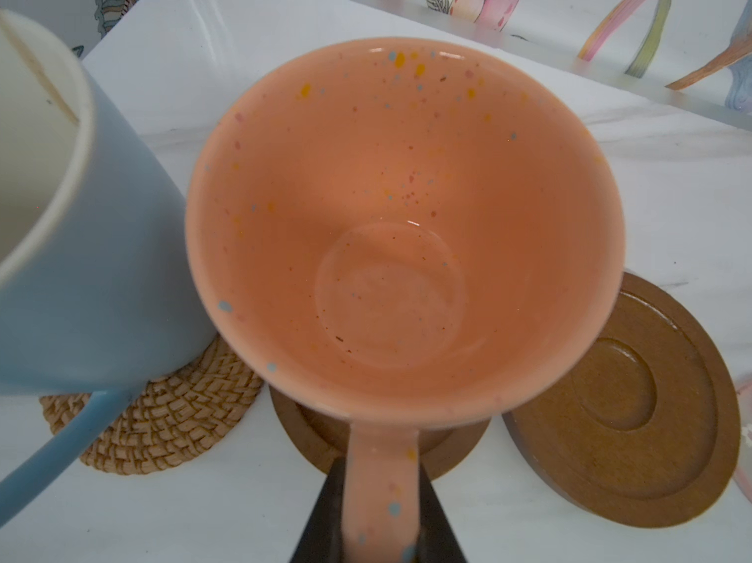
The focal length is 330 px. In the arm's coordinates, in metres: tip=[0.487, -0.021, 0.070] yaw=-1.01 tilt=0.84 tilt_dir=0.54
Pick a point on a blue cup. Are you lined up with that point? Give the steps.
Blue cup: pixel (52, 302)
Going straight down, the gripper lands at: (373, 481)
Error right in the picture ≈ -0.066 m
Error up in the picture ≈ 0.036 m
Picture right, in the arm's axes = (cos(yaw), sin(yaw)) = (cos(-1.01), sin(-1.01)) = (0.532, -0.847)
Picture up, in the arm's axes = (-sin(yaw), cos(yaw)) = (0.847, 0.532)
Move = error right × picture right + error up × picture up = -0.066 × (0.532, -0.847) + 0.036 × (0.847, 0.532) = (-0.005, 0.075) m
Target = tip + move = (0.487, -0.021) + (-0.005, 0.075) = (0.482, 0.054) m
Length of the move = √((-0.005)² + 0.075²) = 0.075 m
Lined up (within 0.02 m)? 0.075 ≥ 0.02, so no
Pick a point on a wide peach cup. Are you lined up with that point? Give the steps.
Wide peach cup: pixel (406, 215)
Going straight down, the gripper lands at: (373, 481)
Error right in the picture ≈ 0.015 m
Error up in the picture ≈ 0.095 m
Picture right, in the arm's axes = (cos(yaw), sin(yaw)) = (cos(-1.01), sin(-1.01)) = (0.532, -0.847)
Picture up, in the arm's axes = (-sin(yaw), cos(yaw)) = (0.847, 0.532)
Move = error right × picture right + error up × picture up = 0.015 × (0.532, -0.847) + 0.095 × (0.847, 0.532) = (0.088, 0.038) m
Target = tip + move = (0.487, -0.021) + (0.088, 0.038) = (0.575, 0.017) m
Length of the move = √(0.088² + 0.038²) = 0.096 m
Lined up (within 0.02 m)? 0.096 ≥ 0.02, so no
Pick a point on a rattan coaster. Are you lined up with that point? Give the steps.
Rattan coaster: pixel (191, 405)
Going straight down, the gripper lands at: (373, 481)
Error right in the picture ≈ -0.081 m
Error up in the picture ≈ 0.024 m
Picture right, in the arm's axes = (cos(yaw), sin(yaw)) = (cos(-1.01), sin(-1.01)) = (0.532, -0.847)
Picture up, in the arm's axes = (-sin(yaw), cos(yaw)) = (0.847, 0.532)
Move = error right × picture right + error up × picture up = -0.081 × (0.532, -0.847) + 0.024 × (0.847, 0.532) = (-0.023, 0.081) m
Target = tip + move = (0.487, -0.021) + (-0.023, 0.081) = (0.464, 0.060) m
Length of the move = √((-0.023)² + 0.081²) = 0.084 m
Lined up (within 0.02 m)? 0.084 ≥ 0.02, so no
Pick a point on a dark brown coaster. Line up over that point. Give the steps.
Dark brown coaster: pixel (627, 436)
Going straight down, the gripper lands at: (373, 481)
Error right in the picture ≈ 0.116 m
Error up in the picture ≈ 0.010 m
Picture right, in the arm's axes = (cos(yaw), sin(yaw)) = (cos(-1.01), sin(-1.01)) = (0.532, -0.847)
Picture up, in the arm's axes = (-sin(yaw), cos(yaw)) = (0.847, 0.532)
Move = error right × picture right + error up × picture up = 0.116 × (0.532, -0.847) + 0.010 × (0.847, 0.532) = (0.070, -0.093) m
Target = tip + move = (0.487, -0.021) + (0.070, -0.093) = (0.557, -0.114) m
Length of the move = √(0.070² + (-0.093)²) = 0.116 m
Lined up before moving (within 0.02 m)? 0.116 ≥ 0.02, so no
